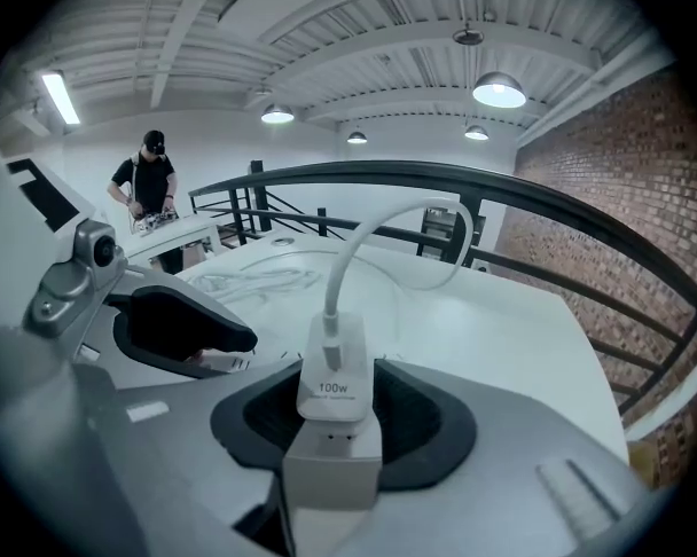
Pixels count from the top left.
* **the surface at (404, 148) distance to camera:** 393 cm
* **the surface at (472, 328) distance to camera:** 20 cm
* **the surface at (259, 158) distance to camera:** 321 cm
